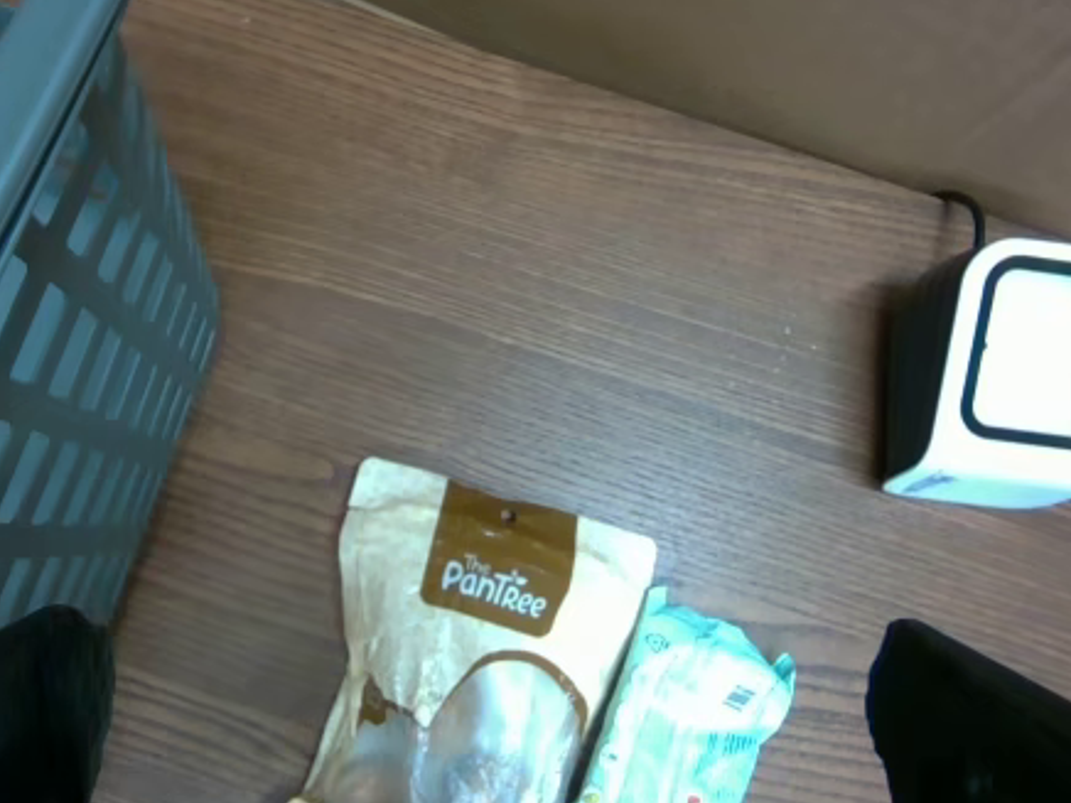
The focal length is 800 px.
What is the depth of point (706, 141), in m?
0.46
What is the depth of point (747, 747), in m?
0.37
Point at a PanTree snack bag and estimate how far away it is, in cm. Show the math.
Pixel: (494, 583)
Opposite edges: (347, 638), (598, 704)
Size in pixels = √((598 − 347)² + (704 − 638)²) = 260 px
Actual size ≈ 12.2 cm
Distance from the camera = focal length × actual size ÷ size in pixels = 800 × 12.2 ÷ 260 = 37.5 cm
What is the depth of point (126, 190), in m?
0.24
